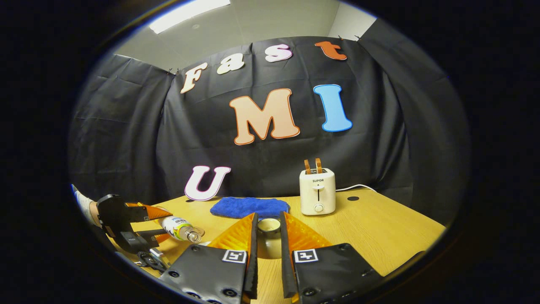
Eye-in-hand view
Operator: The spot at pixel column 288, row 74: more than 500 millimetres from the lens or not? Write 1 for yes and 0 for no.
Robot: 1
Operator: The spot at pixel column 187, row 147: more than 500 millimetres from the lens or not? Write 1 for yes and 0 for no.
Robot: 1
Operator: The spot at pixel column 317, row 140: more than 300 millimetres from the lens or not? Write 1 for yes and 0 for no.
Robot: 1
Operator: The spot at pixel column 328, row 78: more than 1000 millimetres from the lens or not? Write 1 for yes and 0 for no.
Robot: 0
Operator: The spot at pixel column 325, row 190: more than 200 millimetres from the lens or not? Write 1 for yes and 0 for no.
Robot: 1
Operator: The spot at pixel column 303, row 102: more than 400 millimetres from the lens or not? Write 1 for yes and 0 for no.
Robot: 1
